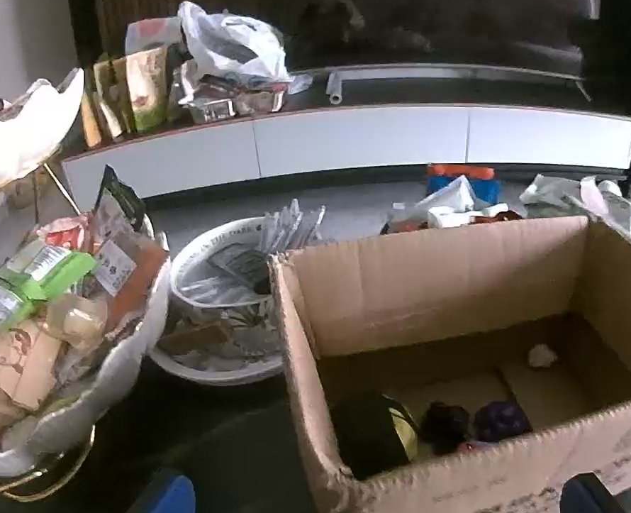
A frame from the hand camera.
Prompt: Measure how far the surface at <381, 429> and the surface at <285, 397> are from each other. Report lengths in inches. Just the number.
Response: 5.4

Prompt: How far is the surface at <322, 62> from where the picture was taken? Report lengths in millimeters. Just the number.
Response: 1426

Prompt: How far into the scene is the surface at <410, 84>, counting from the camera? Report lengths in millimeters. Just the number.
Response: 1434

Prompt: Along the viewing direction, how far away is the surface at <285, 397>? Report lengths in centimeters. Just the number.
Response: 35.2

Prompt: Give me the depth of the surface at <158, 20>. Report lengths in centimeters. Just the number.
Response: 136.2

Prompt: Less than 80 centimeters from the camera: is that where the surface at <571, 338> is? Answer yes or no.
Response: Yes

